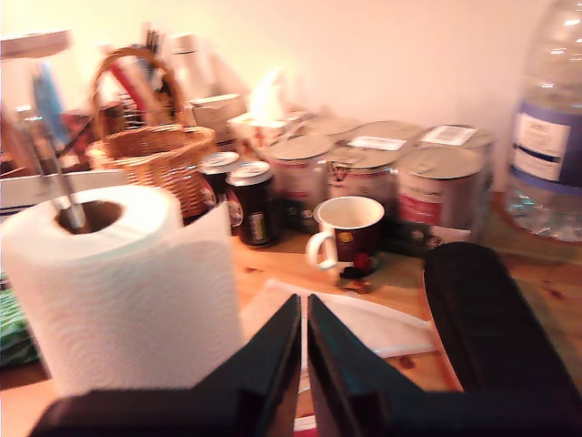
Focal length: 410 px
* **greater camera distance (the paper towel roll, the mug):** The mug
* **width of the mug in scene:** 0.072 m
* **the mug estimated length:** 0.104 m
